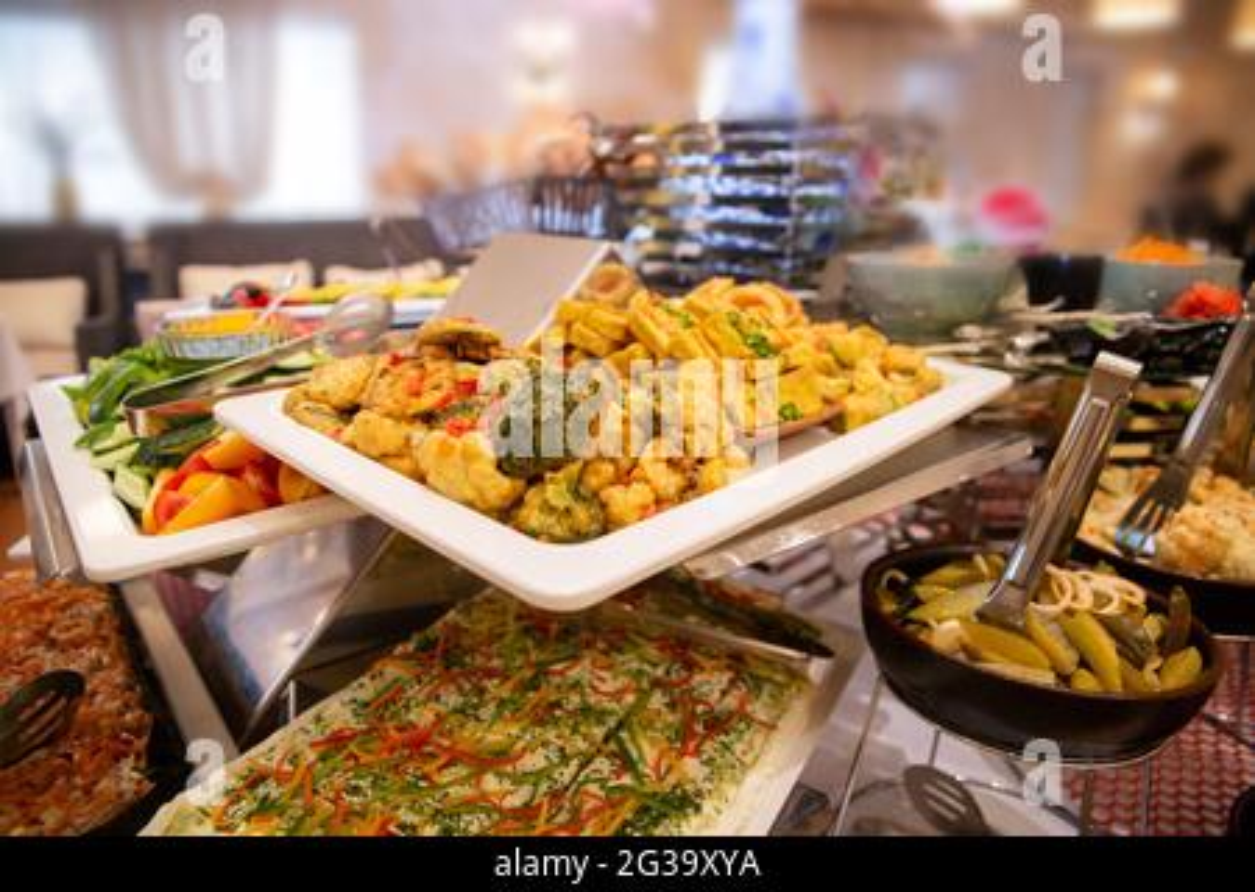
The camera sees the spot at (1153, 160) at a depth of 63.6 cm.
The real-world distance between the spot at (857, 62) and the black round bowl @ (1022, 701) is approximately 41.0 cm.
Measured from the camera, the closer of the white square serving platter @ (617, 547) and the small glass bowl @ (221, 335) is the white square serving platter.
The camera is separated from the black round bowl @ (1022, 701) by 65.8 cm.
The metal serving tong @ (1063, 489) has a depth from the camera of 68.7 cm.
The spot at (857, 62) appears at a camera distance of 63.7 cm.
